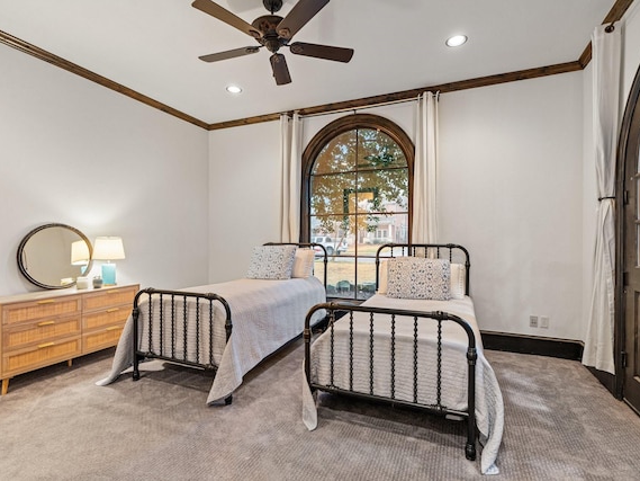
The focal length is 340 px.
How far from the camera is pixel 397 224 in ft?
13.5

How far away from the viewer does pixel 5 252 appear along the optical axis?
2877mm

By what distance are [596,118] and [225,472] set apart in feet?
11.5

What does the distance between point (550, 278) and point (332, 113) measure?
313 cm

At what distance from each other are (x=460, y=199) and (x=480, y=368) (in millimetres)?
2345

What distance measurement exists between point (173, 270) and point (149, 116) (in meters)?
1.99

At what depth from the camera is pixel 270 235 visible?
4.73m

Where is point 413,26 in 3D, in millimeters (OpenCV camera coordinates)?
(755, -1728, 2717)

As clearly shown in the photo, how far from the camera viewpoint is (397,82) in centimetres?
372

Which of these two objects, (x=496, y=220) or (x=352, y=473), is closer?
(x=352, y=473)

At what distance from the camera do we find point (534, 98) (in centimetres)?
344

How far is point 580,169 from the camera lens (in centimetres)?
327

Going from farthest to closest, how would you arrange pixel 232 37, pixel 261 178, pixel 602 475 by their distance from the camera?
pixel 261 178 → pixel 232 37 → pixel 602 475

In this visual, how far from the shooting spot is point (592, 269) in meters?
2.82

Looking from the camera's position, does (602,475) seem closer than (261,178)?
Yes

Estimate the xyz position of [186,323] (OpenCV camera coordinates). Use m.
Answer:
(-1.04, 0.65, 2.61)

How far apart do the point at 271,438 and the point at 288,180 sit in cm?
317

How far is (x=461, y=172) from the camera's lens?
3738mm

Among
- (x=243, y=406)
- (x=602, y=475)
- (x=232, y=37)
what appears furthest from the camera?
(x=232, y=37)

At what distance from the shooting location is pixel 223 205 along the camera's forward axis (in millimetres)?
5074

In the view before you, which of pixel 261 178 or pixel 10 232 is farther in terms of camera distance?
pixel 261 178

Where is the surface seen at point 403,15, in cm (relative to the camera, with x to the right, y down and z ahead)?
(64, -173, 258)

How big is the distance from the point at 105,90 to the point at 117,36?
3.31 feet
